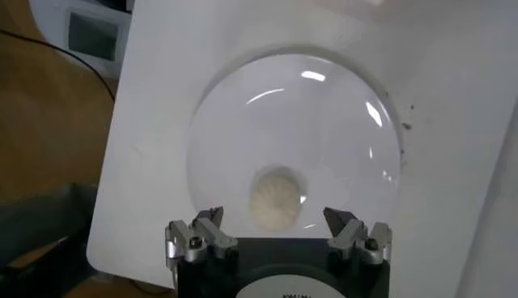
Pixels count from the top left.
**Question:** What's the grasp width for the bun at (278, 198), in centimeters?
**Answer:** 7.4 cm

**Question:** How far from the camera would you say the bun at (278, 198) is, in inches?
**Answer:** Roughly 15.0 in from the viewpoint.

